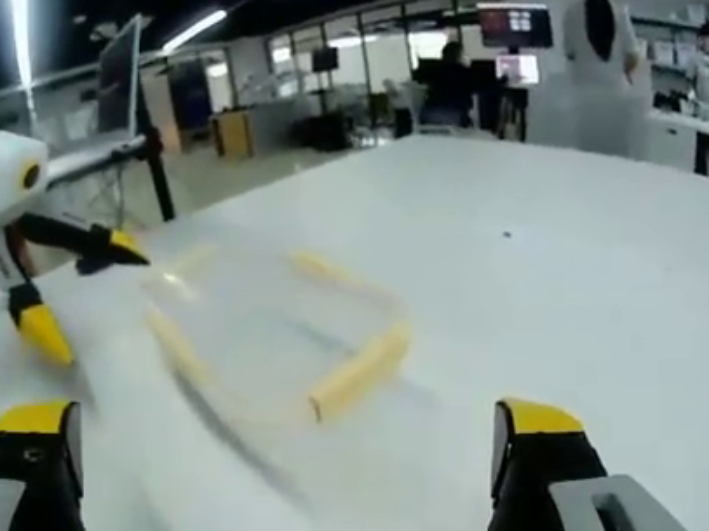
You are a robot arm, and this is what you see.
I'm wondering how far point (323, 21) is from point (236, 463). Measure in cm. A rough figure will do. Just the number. 556
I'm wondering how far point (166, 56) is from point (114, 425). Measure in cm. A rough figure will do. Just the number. 555
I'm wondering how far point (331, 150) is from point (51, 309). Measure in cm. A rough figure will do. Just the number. 431
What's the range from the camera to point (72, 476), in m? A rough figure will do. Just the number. 0.06
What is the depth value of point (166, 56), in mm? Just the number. 4124
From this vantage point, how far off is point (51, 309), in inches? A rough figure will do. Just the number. 13
